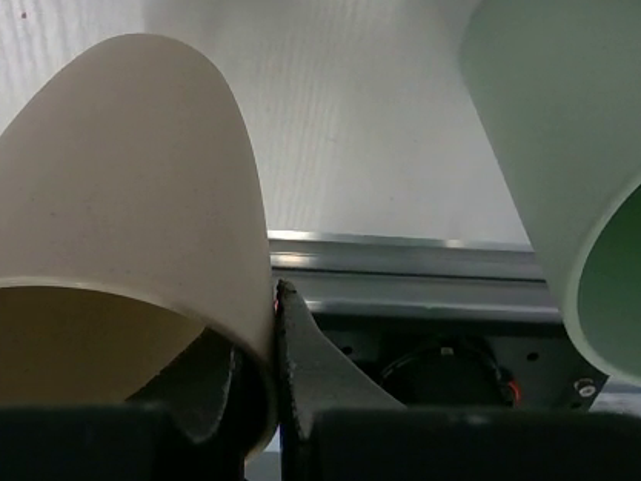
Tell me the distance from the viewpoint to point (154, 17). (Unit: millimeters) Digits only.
210
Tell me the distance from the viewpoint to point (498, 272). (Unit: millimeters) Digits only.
314
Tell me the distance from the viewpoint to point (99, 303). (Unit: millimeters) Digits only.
155
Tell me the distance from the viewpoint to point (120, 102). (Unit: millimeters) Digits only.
127
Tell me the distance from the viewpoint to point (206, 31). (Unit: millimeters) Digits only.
215
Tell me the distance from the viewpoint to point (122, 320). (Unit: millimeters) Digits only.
155
